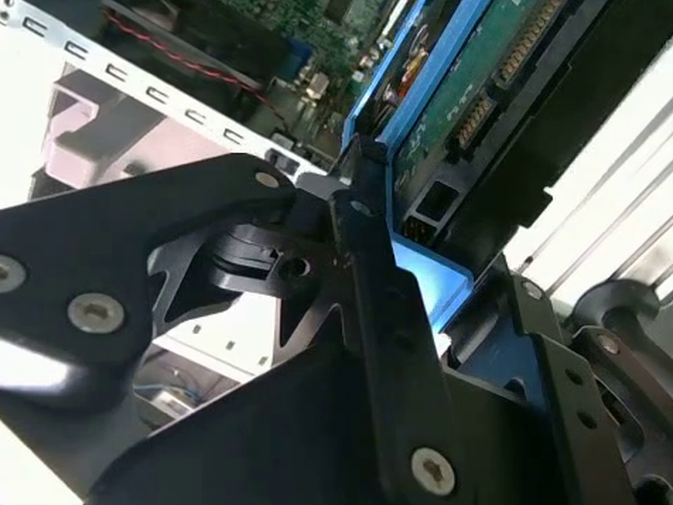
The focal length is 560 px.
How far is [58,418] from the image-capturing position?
6.7 centimetres

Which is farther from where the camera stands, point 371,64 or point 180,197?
point 371,64

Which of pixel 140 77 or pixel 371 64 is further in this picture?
pixel 371 64

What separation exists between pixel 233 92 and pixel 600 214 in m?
0.35

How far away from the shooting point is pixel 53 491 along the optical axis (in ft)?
0.21

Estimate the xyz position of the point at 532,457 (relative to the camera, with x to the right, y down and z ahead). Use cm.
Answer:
(2.9, 3.0, 8.2)

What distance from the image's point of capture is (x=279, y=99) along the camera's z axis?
35.8 centimetres

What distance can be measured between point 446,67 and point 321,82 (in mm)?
286

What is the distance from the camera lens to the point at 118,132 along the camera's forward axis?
0.40 meters

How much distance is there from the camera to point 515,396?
0.09m

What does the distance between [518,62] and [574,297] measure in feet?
1.59

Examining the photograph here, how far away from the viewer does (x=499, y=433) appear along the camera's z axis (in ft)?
0.27

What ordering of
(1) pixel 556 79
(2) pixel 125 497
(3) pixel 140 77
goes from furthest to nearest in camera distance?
(3) pixel 140 77 > (1) pixel 556 79 > (2) pixel 125 497

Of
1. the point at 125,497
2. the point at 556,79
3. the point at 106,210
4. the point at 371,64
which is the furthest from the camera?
the point at 371,64

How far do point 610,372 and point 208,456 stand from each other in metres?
0.08

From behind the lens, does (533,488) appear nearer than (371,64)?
Yes

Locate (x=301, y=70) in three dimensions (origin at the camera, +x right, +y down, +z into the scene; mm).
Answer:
(-26, -138, 421)

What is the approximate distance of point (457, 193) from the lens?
0.12 meters

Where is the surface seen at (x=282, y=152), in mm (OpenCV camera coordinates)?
(-29, -55, 306)

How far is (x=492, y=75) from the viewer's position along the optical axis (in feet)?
0.37

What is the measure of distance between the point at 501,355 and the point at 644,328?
1.656ft

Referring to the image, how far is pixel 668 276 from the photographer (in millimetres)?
516

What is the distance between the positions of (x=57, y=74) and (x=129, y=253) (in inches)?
18.89
